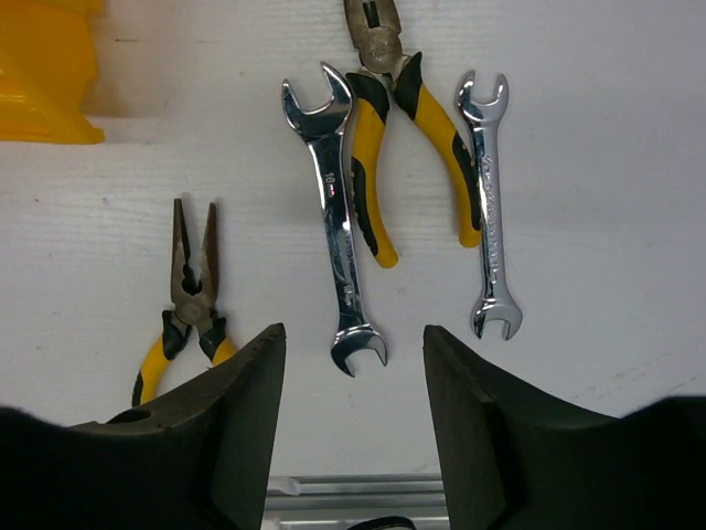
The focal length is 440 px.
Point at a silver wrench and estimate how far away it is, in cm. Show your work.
Location: (496, 304)
Endpoints: (483, 102), (496, 319)
Size in pixels = √((496 - 483)² + (319 - 102)²) = 217 px
Real size ≈ 12.0 cm
Distance = focal length × real size / size in pixels = 440 × 12.0 / 217 = 24.3 cm
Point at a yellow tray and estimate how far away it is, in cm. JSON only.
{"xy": [47, 55], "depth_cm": 14.7}
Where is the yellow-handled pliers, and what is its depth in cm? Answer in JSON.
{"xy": [194, 297], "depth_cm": 23.1}
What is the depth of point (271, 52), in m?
0.195
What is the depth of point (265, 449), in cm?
11.8
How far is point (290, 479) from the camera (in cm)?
30.5
